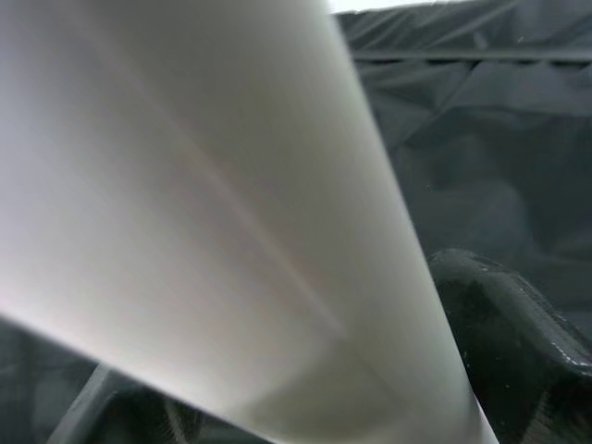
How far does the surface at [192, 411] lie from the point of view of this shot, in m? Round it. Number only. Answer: 0.07
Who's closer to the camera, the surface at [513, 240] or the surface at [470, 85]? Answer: surface at [513, 240]
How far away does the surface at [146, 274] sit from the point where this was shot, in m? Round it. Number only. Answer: 0.05
